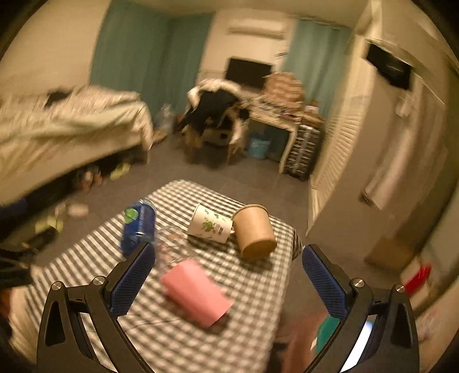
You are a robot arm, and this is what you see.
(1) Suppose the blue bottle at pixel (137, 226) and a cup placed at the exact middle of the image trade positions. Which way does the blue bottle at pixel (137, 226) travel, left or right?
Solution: right
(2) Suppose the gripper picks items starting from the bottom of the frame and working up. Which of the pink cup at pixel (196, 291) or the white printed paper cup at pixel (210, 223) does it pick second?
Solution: the white printed paper cup
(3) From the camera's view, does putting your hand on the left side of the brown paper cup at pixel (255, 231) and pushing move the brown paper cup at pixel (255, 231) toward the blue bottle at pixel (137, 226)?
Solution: no
